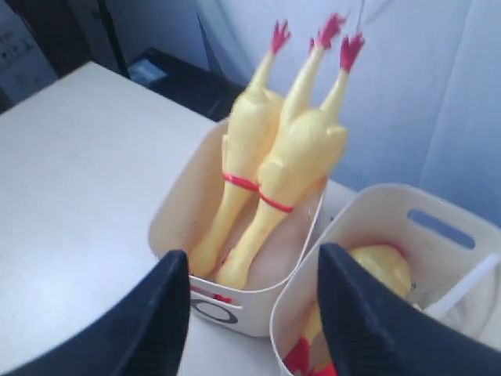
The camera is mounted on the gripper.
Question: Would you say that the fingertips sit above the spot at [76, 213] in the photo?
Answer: no

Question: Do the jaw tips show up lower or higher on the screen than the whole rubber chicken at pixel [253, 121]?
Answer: lower

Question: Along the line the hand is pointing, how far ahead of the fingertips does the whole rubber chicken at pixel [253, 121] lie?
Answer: 14.1 inches

